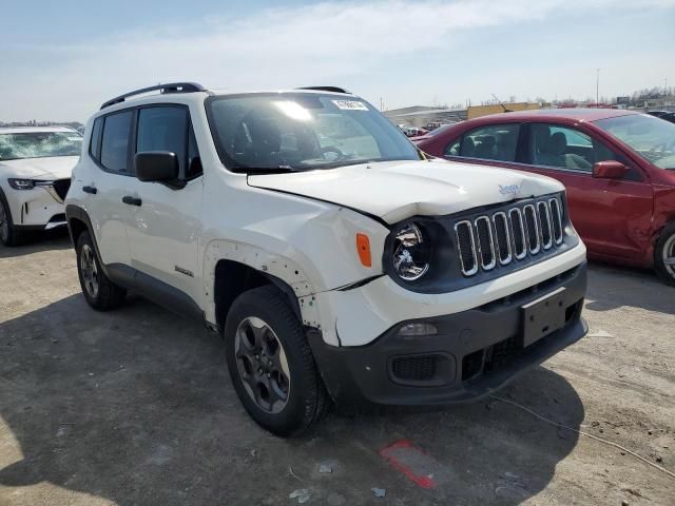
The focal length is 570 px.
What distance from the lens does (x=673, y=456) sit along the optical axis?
9.14 feet

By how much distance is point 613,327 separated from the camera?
4.43 m

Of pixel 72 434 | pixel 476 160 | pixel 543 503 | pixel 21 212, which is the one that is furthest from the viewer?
pixel 21 212

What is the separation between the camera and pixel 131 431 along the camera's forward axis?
3268mm

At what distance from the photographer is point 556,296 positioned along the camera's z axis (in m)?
2.91

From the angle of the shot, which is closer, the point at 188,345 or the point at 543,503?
the point at 543,503

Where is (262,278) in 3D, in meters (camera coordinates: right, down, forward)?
(-0.42, 0.15, 3.20)

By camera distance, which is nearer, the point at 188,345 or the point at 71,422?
the point at 71,422

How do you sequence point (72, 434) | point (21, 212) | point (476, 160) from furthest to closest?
point (21, 212)
point (476, 160)
point (72, 434)

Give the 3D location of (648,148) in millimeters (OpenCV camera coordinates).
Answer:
(3128, -1057, 5738)

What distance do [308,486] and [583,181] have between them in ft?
14.8

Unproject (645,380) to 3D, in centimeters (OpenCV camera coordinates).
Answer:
(193, 80, 357)

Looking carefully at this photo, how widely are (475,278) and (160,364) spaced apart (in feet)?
8.54

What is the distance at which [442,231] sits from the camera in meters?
2.56

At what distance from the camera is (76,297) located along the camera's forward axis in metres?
5.95

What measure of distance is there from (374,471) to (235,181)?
1.69 metres

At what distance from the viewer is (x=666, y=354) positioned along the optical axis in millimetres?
3898

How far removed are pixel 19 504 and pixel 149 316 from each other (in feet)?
8.74

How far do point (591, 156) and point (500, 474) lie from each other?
422 cm

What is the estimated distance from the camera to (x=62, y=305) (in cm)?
571

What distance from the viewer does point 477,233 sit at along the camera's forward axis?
106 inches

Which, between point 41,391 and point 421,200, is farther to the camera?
point 41,391

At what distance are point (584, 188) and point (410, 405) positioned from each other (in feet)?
13.7
